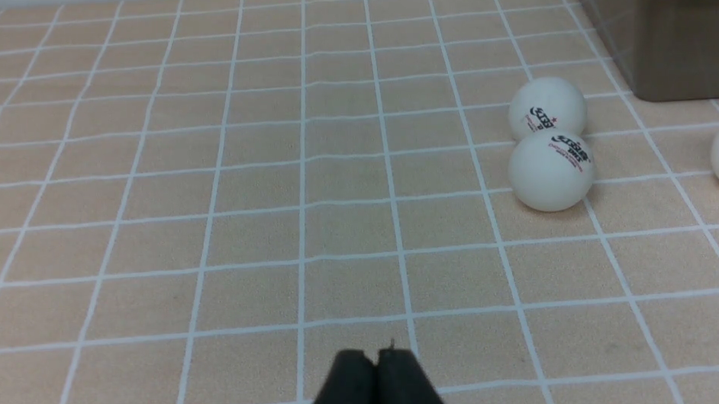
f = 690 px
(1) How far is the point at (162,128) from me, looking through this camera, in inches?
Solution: ~16in
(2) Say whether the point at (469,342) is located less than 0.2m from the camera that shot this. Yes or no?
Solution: no
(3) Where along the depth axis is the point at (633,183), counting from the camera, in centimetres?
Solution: ~35cm
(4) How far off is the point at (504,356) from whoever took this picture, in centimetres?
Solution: ~28cm
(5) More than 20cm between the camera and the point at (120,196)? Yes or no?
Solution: yes
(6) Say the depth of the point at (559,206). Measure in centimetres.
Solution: ~33cm
